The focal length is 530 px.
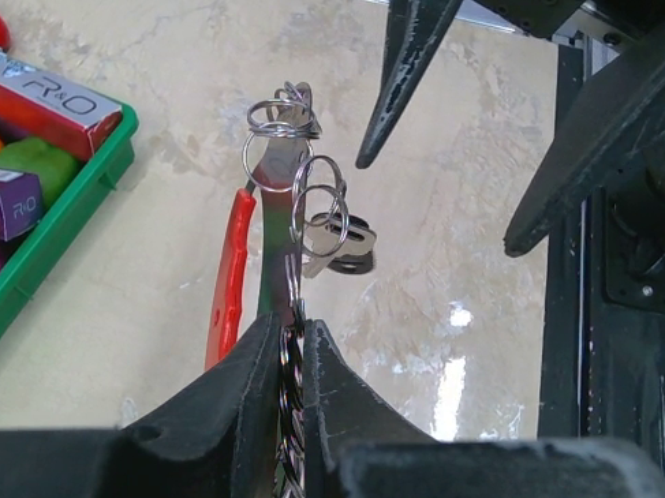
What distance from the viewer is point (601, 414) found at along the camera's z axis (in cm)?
45.3

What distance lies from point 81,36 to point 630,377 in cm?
66.8

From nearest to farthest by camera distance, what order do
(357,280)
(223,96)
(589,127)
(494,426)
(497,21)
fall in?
(589,127)
(494,426)
(357,280)
(223,96)
(497,21)

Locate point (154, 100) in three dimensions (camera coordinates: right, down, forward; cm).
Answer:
(-19.2, -16.1, 56.6)

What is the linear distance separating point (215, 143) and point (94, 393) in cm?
26.5

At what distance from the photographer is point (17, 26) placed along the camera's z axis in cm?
59.6

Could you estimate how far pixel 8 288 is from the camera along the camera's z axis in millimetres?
405

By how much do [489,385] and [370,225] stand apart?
180 mm

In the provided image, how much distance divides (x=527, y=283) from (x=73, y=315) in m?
0.413

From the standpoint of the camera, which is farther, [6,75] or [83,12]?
[83,12]

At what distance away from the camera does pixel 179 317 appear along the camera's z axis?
46.4 cm

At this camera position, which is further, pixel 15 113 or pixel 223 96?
pixel 223 96

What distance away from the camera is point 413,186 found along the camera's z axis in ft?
1.781

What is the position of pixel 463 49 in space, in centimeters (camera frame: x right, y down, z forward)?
(15.7, -24.0, 63.6)

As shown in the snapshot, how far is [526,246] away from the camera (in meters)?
0.170

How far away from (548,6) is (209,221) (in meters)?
0.384

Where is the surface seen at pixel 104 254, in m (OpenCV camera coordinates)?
(-0.210, 0.005, 0.484)

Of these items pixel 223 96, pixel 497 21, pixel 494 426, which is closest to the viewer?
pixel 494 426

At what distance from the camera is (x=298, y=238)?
16.3 centimetres

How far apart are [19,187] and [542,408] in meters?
0.457

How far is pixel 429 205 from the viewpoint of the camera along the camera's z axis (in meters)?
0.534

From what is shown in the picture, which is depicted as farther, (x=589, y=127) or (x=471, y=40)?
(x=471, y=40)

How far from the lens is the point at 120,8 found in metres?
0.622
